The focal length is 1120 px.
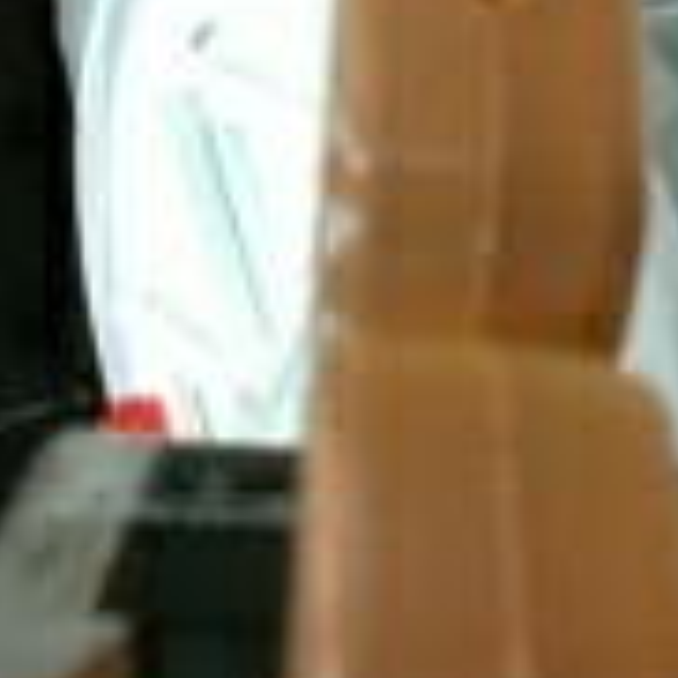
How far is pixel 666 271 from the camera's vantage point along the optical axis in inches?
7.55

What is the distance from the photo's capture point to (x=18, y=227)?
2.370 ft

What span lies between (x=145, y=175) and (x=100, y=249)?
0.148 ft

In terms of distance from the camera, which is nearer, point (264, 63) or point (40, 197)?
point (264, 63)

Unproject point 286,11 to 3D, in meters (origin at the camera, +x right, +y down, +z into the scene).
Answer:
(-0.012, -0.079, 0.277)

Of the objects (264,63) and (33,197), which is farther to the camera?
(33,197)

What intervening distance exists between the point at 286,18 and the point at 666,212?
12.3cm

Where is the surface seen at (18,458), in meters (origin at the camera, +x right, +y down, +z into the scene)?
(-0.221, 0.083, 0.801)

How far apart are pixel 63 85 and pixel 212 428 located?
411 millimetres

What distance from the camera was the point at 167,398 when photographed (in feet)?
1.22

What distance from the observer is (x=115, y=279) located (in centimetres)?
38.8

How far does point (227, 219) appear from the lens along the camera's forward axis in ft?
1.03

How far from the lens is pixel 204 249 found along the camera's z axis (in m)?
0.33

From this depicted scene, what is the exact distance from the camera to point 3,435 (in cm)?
78.7

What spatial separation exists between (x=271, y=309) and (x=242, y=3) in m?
0.08

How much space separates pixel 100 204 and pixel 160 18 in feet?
0.26

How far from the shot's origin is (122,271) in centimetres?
38.1

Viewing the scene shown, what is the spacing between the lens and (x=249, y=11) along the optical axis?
29.1cm

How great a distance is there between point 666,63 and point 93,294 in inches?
8.55

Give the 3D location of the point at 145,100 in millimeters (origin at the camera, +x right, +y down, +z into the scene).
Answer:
(-58, -72, 350)
